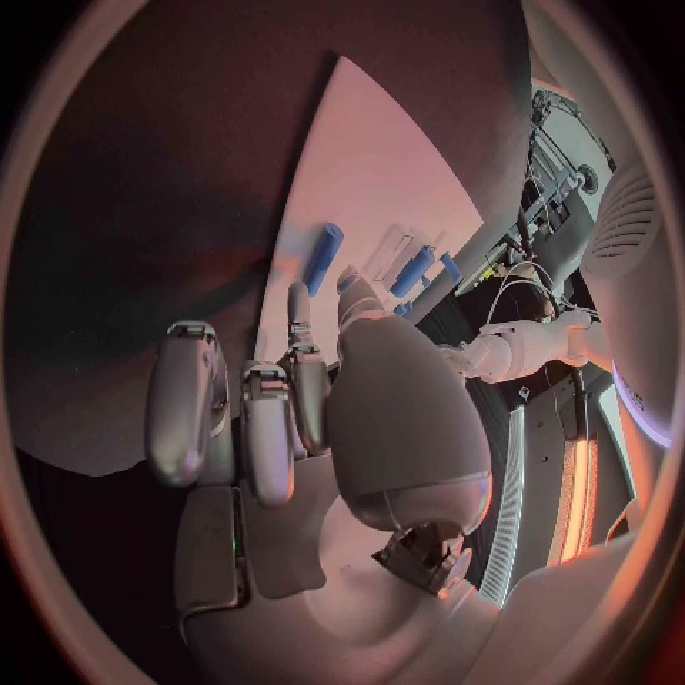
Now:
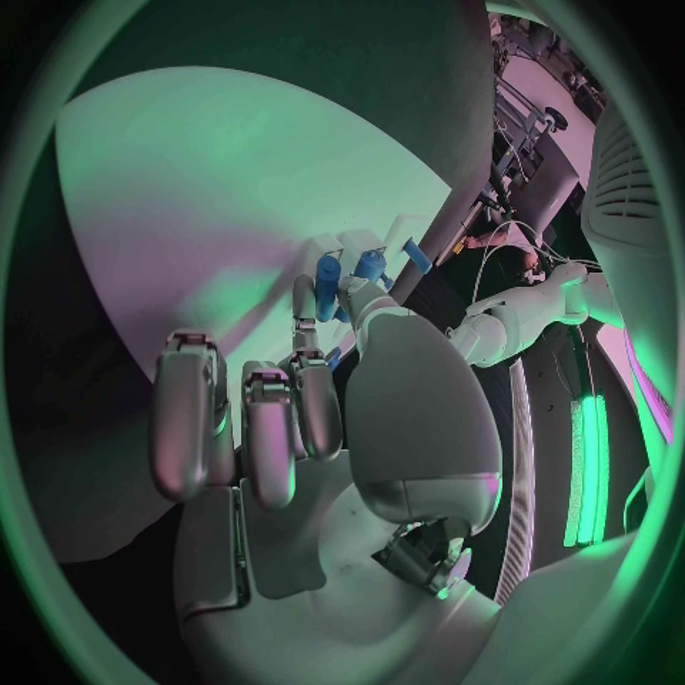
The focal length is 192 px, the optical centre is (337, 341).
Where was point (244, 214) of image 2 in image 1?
[376, 191]
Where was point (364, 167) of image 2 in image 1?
[434, 190]
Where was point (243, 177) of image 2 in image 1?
[385, 171]
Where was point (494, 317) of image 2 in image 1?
[503, 339]
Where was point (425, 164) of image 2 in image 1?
[468, 198]
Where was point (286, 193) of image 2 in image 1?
[396, 190]
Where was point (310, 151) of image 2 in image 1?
[414, 172]
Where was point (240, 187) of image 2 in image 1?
[381, 175]
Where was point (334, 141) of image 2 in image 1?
[426, 171]
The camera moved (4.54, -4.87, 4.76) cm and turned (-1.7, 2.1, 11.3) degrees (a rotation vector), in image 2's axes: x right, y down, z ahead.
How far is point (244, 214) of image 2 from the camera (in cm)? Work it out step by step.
In image 1: (376, 191)
Lens distortion: too large to triangulate
Depth by eye ≈ 7.0 cm
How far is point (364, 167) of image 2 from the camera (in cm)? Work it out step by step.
In image 1: (434, 190)
Lens distortion: too large to triangulate
Depth by eye ≈ 9.9 cm
